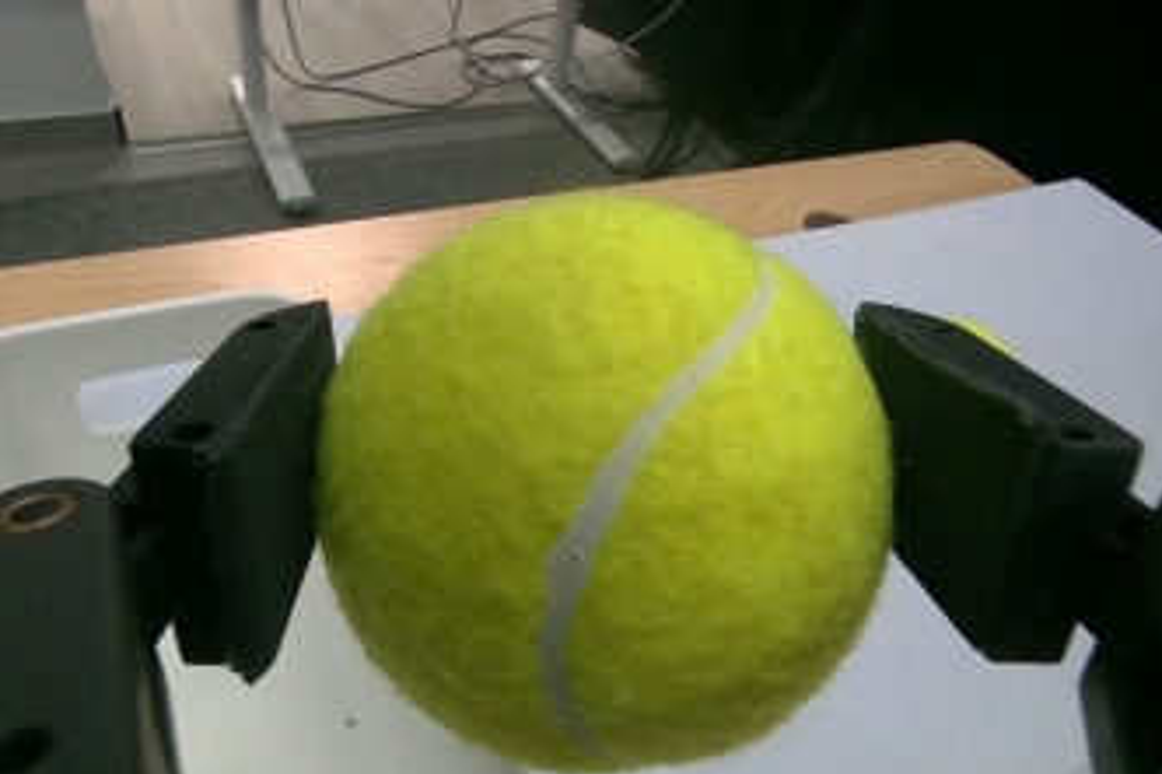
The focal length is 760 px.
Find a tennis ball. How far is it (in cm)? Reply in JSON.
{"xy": [607, 474], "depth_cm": 7.3}
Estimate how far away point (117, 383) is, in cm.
29.3
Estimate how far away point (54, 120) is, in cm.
152.9
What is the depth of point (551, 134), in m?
1.99
